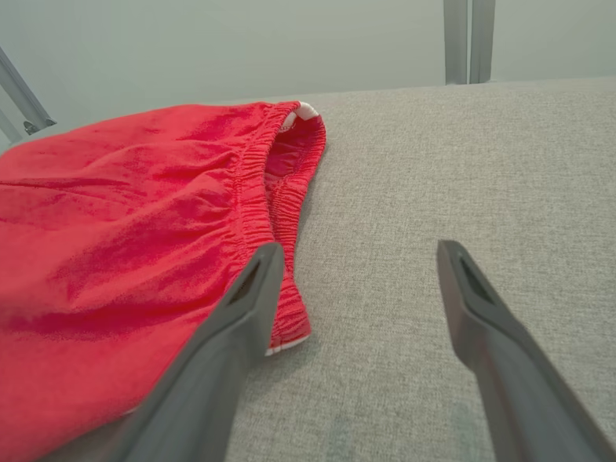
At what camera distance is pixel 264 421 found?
0.169 m

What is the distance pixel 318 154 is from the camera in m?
0.293

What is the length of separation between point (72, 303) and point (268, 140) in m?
0.138

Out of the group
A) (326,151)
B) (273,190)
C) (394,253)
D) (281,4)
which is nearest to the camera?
(394,253)

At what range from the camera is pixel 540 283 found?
0.570ft

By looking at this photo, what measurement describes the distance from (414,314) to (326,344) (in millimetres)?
44

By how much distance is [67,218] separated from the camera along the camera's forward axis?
0.197 meters

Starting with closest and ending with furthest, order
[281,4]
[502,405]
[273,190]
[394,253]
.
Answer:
[502,405] < [394,253] < [273,190] < [281,4]

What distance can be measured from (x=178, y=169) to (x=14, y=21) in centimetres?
91.6

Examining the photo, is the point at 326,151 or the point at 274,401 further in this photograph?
the point at 326,151

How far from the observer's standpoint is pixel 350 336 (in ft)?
0.598

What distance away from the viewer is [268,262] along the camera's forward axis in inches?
3.96

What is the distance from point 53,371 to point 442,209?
0.673ft

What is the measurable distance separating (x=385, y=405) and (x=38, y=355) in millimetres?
144

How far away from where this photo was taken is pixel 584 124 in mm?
256

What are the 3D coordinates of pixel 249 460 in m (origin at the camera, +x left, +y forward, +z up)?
(0.023, 0.161, -0.093)

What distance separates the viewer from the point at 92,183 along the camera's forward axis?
0.209 metres

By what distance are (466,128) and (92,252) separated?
0.257 metres

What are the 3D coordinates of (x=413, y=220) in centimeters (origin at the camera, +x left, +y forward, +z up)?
(-6.2, 22.4, 0.6)

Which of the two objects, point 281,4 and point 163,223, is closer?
point 163,223

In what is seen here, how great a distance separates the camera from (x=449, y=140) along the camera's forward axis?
0.278m

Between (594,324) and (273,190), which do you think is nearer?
(594,324)

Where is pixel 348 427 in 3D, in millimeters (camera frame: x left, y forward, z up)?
(-17, 157, -80)
